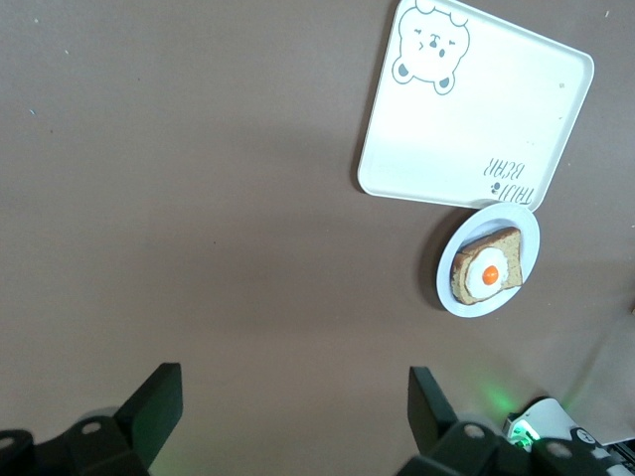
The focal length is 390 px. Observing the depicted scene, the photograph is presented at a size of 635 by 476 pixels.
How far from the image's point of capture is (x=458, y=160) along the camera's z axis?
60.0 centimetres

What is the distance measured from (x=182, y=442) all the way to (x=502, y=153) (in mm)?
699

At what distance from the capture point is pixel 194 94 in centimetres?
44.0

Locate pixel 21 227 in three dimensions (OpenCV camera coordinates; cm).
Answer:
(-33.0, -1.2, 42.7)

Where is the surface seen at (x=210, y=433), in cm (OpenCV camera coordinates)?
(-17.7, 32.2, 62.8)

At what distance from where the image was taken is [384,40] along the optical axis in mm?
492

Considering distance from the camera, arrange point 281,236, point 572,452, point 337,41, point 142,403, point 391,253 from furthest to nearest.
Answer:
point 391,253, point 281,236, point 337,41, point 142,403, point 572,452

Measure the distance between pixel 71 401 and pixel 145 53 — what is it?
0.462 metres

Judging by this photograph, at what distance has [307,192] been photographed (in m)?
0.533

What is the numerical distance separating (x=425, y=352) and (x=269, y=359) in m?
0.313

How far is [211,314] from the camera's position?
549mm

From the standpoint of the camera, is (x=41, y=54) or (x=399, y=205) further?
(x=399, y=205)

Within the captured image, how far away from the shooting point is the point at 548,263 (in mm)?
773

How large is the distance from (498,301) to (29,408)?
0.750 m

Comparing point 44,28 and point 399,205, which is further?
point 399,205

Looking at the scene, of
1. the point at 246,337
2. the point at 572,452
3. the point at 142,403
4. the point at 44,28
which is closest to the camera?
the point at 572,452

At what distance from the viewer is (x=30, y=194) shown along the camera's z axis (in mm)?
419

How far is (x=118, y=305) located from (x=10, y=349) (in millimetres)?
132

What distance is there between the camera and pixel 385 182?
0.567m

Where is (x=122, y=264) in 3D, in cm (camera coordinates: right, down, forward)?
(-24.4, 3.4, 48.1)

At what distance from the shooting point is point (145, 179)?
0.454 m

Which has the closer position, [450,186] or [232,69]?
[232,69]

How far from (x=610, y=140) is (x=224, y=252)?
2.368ft
